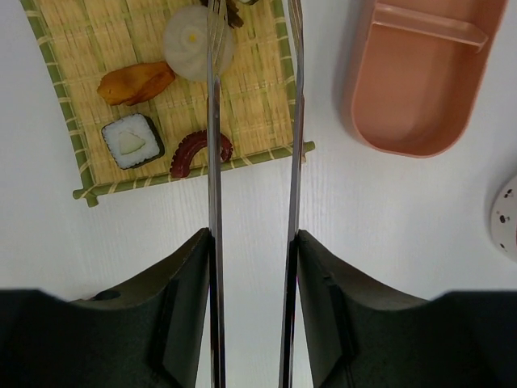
<question>How far apart are the jaw tips and the sushi roll at x=133, y=139? Reply in plain English.</question>
<answer>About 17.7 centimetres from the sushi roll at x=133, y=139.</answer>
<question>How far to the left or right of where the gripper is pointing is the dark red curl at x=194, y=153? Reply in plain English.</question>
<answer>It comes to 5.9 centimetres to the left.</answer>
<question>how much further does the gripper need to advance to be level with the dark red curl at x=194, y=153
Reply in plain English.</question>
<answer>13.6 centimetres.</answer>
